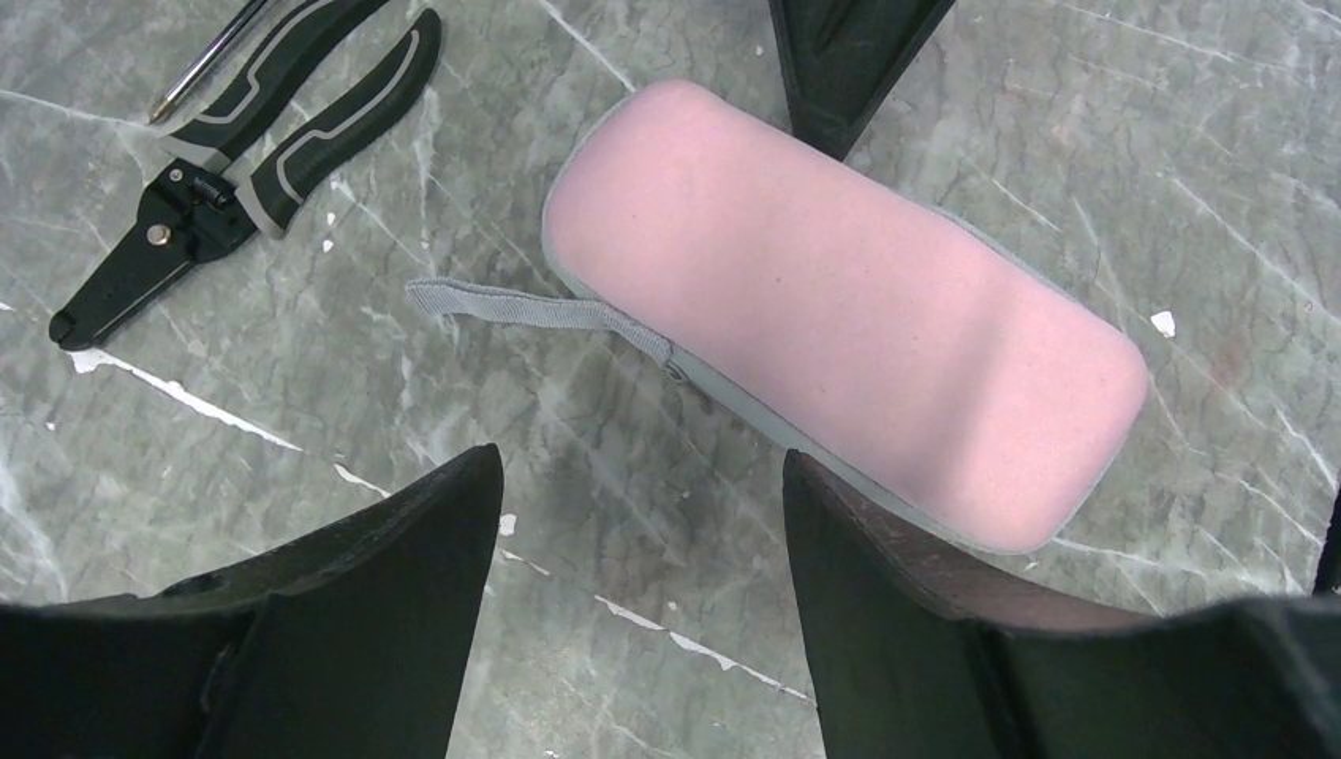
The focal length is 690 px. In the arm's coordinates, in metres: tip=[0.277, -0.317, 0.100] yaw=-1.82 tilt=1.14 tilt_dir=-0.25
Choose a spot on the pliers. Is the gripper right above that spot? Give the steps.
Pliers: pixel (203, 214)
Where the gripper would land: (650, 498)
Gap right in the picture ≈ -0.163 m
Gap up in the picture ≈ 0.097 m
Picture right, in the arm's axes = (cos(yaw), sin(yaw)) = (cos(-1.82), sin(-1.82)) = (-0.247, -0.969)
Picture up, in the arm's axes = (-sin(yaw), cos(yaw)) = (0.969, -0.247)
Move = gap right × picture right + gap up × picture up = -0.163 × (-0.247, -0.969) + 0.097 × (0.969, -0.247) = (0.134, 0.134) m
Goal = tip + move = (0.277, -0.317) + (0.134, 0.134) = (0.411, -0.183) m
Distance to move = √(0.134² + 0.134²) = 0.190 m
Lined up (within 0.02 m)? 0.190 ≥ 0.02, so no
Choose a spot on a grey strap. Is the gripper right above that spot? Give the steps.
Grey strap: pixel (445, 296)
Where the gripper would land: (650, 498)
Gap right in the picture ≈ -0.073 m
Gap up in the picture ≈ 0.068 m
Picture right, in the arm's axes = (cos(yaw), sin(yaw)) = (cos(-1.82), sin(-1.82)) = (-0.247, -0.969)
Picture up, in the arm's axes = (-sin(yaw), cos(yaw)) = (0.969, -0.247)
Move = gap right × picture right + gap up × picture up = -0.073 × (-0.247, -0.969) + 0.068 × (0.969, -0.247) = (0.084, 0.054) m
Goal = tip + move = (0.277, -0.317) + (0.084, 0.054) = (0.361, -0.263) m
Distance to move = √(0.084² + 0.054²) = 0.100 m
Lined up (within 0.02 m)? 0.100 ≥ 0.02, so no
